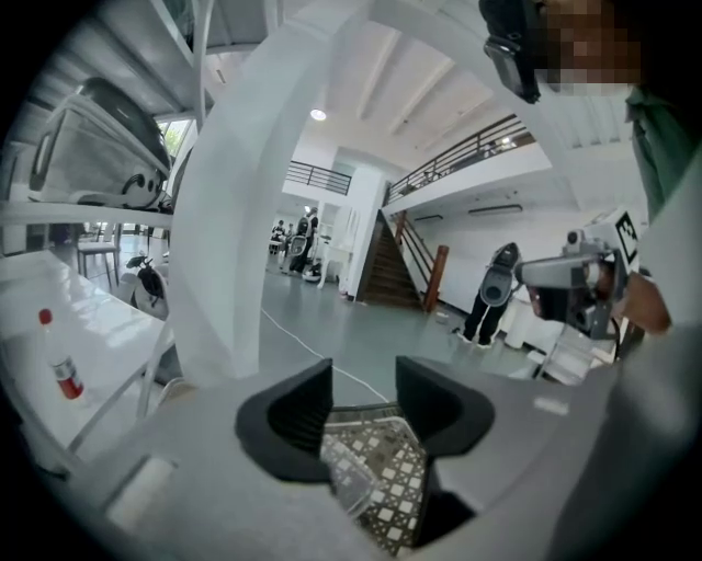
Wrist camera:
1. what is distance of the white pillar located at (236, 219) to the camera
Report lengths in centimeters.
33.0 centimeters, roughly.
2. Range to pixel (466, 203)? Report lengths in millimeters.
Estimated at 2922 millimeters.
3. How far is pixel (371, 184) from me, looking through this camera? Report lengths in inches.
Roughly 96.6 inches from the viewpoint.
